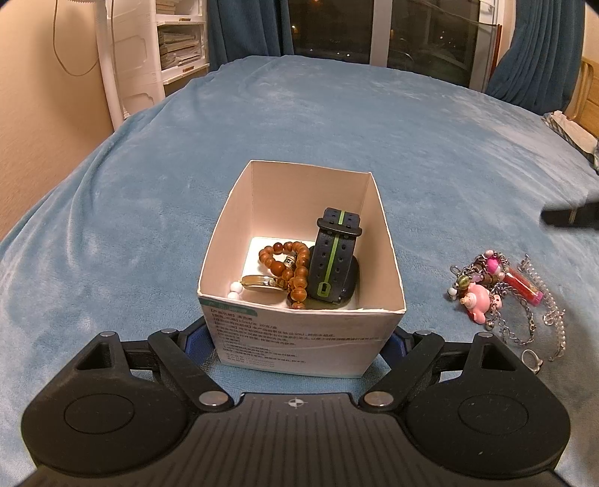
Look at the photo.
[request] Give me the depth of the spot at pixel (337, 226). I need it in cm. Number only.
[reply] 14.7
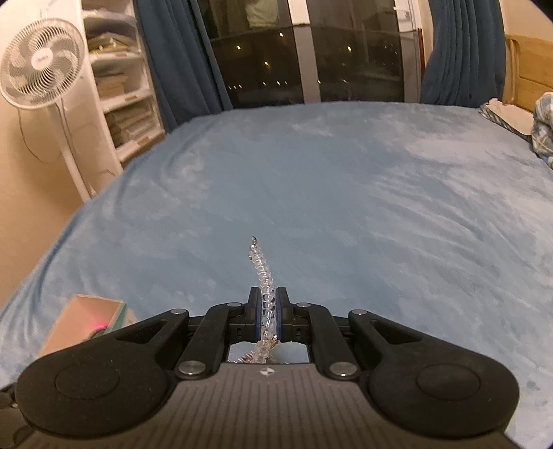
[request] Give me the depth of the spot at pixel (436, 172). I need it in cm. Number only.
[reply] 47.4
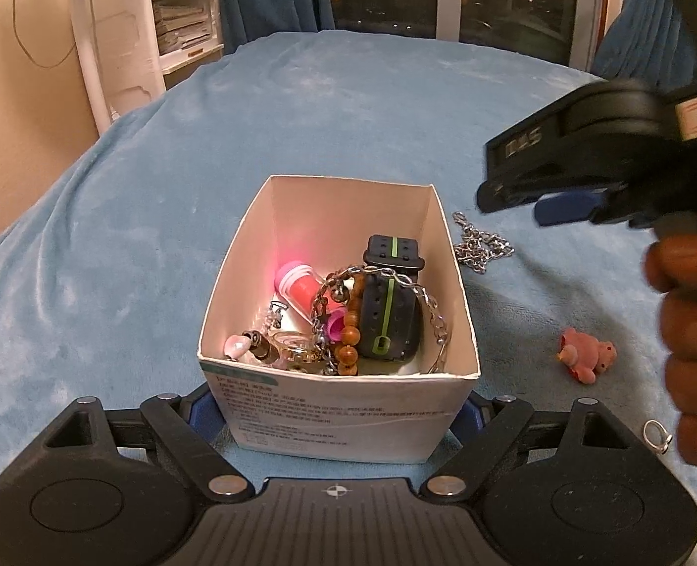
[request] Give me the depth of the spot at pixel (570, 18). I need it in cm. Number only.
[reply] 107.1
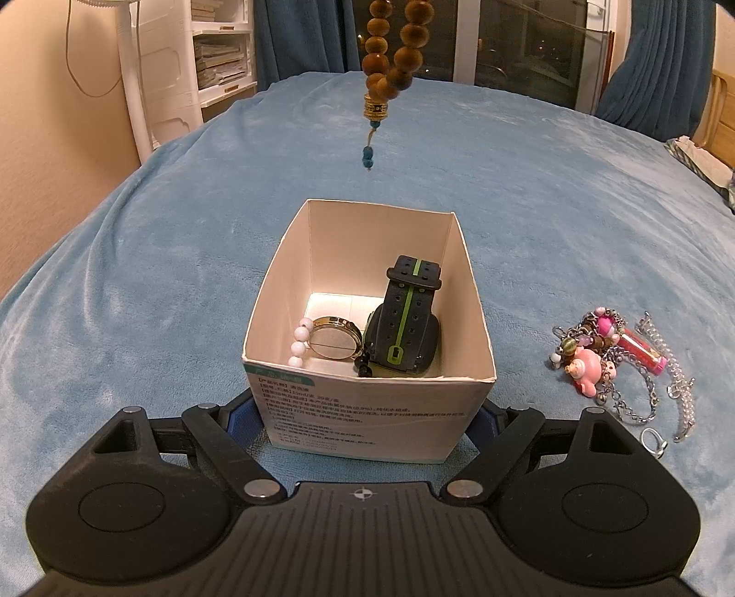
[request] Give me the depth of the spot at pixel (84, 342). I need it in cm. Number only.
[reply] 16.9
